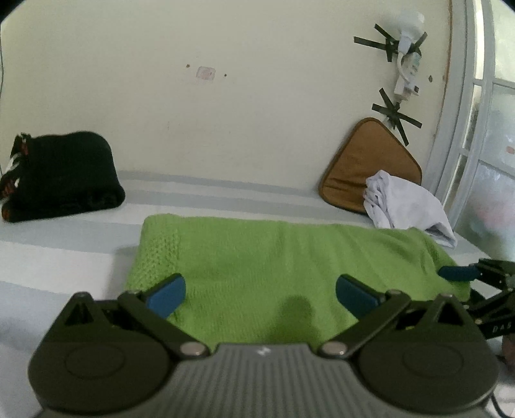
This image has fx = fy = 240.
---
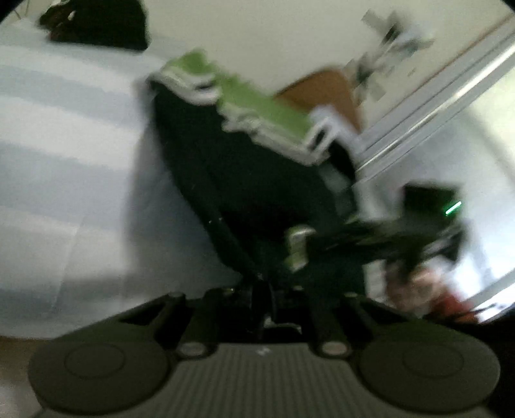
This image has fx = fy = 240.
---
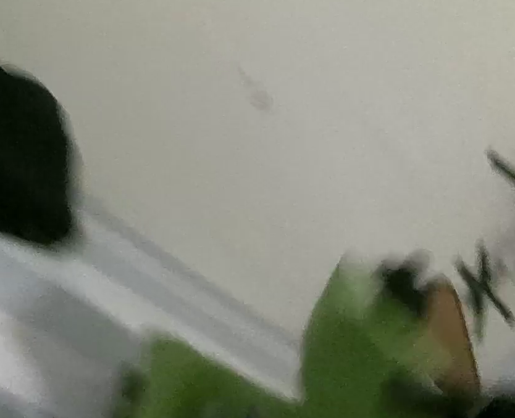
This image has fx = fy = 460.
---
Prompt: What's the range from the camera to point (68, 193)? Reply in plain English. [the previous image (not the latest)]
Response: The distance from the camera to point (68, 193) comes out to 142 mm.

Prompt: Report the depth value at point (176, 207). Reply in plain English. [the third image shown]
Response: The distance from the camera to point (176, 207) is 556 mm.

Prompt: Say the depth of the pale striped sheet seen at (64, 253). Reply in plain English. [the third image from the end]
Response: The pale striped sheet seen at (64, 253) lies at roughly 173 mm from the camera.

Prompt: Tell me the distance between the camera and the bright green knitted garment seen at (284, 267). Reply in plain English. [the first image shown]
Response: The bright green knitted garment seen at (284, 267) appears at a camera distance of 163 mm.

